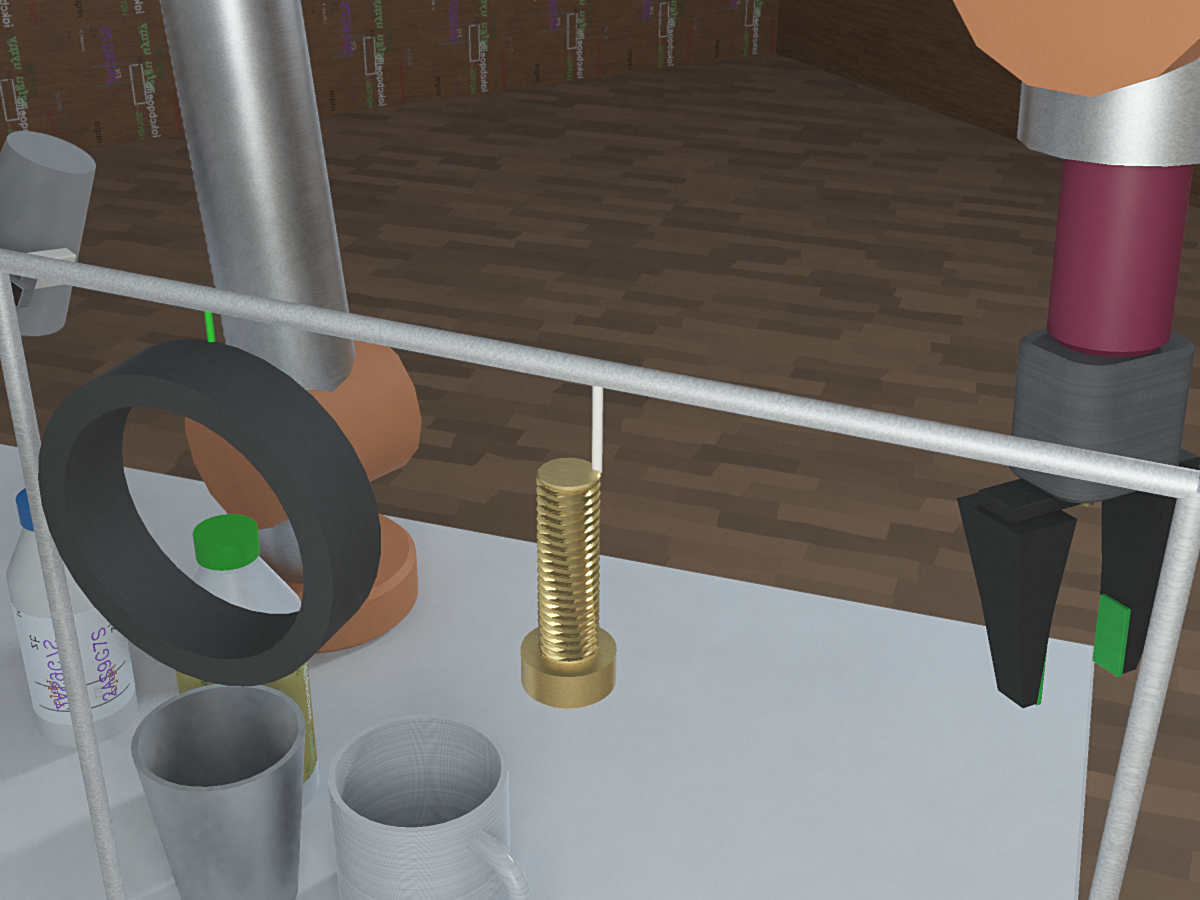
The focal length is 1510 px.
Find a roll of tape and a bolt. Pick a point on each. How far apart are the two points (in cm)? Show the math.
Roll of tape: pixel (276, 449), depth ≈ 37.3 cm
Bolt: pixel (568, 593), depth ≈ 37.2 cm
Gap across the image ≈ 8.0 cm
Depth gap = 37.3 − 37.2 = 0.1 cm
Total distance = √(gap across the image² + depth gap²) = √(8.0² + 0.1²) = 8.0 cm
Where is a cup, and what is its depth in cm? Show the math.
Pixel: (232, 819)
Edges: (144, 792), (301, 792)
Apparent size = 301 − 144 = 157 px
Real size ≈ 6.7 cm
Distance from the camera = focal length × real size ÷ apparent size = 1510 × 6.7 ÷ 157 = 64.4 cm
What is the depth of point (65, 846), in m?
0.746
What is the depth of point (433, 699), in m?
0.851
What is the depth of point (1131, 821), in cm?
34.8
